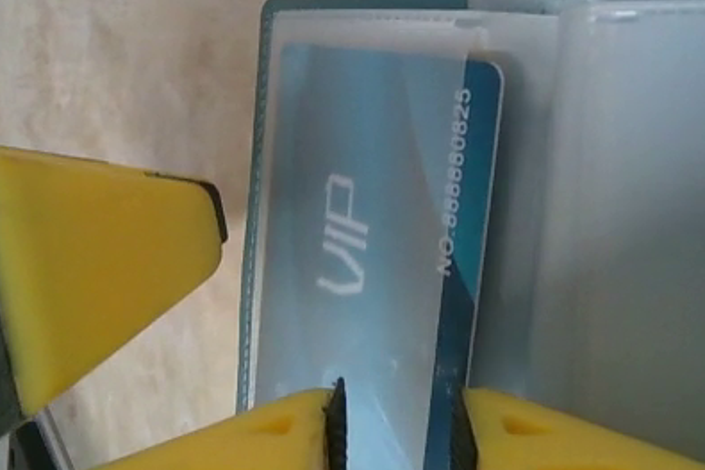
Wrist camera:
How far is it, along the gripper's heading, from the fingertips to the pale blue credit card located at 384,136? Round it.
about 0.03 metres
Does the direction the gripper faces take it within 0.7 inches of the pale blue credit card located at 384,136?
no
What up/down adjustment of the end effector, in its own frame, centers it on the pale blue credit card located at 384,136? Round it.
up by 0.03 metres
